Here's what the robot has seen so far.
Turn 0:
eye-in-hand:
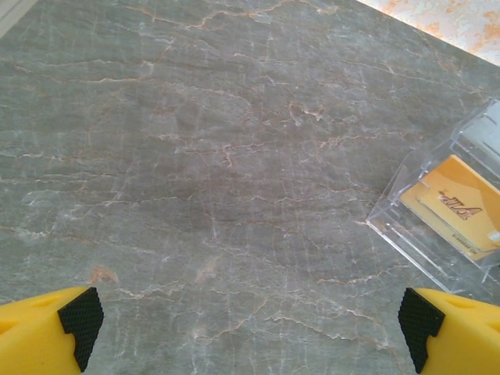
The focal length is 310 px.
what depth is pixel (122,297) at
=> 0.217 m
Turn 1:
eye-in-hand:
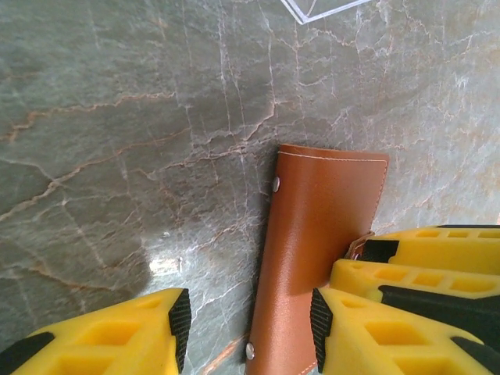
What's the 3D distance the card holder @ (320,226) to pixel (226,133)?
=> 0.055 m
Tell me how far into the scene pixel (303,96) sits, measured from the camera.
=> 0.125 m
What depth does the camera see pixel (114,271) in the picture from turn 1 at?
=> 0.090 m
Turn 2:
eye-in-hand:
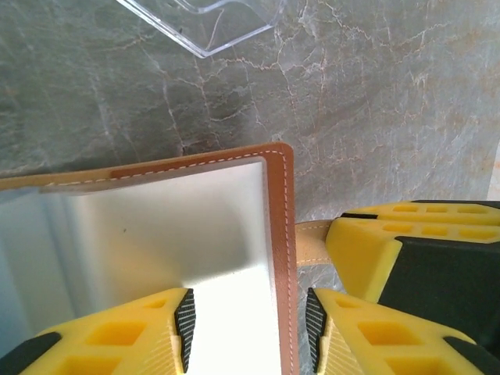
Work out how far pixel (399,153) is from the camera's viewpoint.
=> 0.230 m
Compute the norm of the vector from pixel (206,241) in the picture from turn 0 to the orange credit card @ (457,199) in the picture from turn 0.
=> 0.210 m
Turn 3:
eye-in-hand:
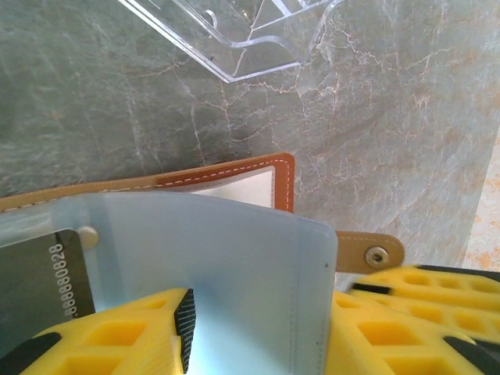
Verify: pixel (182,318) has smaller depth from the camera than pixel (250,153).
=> yes
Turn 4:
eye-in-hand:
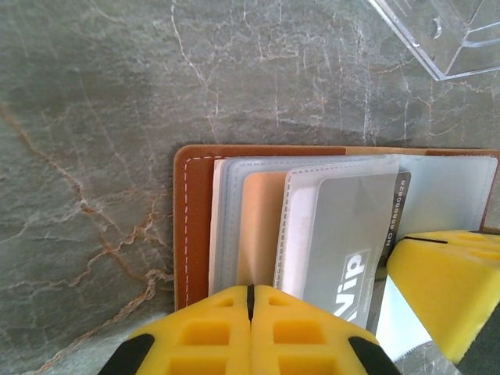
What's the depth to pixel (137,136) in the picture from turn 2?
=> 0.096 m
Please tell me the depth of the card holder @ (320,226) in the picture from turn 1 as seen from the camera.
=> 0.125 m
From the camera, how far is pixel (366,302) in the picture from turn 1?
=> 0.078 m
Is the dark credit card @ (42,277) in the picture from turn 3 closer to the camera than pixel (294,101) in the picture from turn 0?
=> yes
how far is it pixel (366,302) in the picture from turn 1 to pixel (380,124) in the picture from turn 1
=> 0.123 m
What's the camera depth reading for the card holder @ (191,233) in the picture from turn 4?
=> 0.086 m
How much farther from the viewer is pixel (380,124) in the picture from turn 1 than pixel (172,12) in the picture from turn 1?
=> 0.089 m
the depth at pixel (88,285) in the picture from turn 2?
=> 0.083 m
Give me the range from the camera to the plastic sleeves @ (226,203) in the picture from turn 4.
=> 0.087 m
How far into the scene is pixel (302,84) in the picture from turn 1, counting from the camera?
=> 0.123 m
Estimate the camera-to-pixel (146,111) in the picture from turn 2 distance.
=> 0.096 m
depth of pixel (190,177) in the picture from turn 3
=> 0.095 m
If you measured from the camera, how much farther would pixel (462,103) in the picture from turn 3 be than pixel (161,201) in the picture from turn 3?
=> 0.232 m
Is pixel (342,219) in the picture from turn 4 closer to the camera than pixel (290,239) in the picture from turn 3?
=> no
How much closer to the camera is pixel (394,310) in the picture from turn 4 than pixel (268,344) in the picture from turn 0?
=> 0.090 m
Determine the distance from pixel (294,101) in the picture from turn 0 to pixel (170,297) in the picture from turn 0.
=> 0.223 m
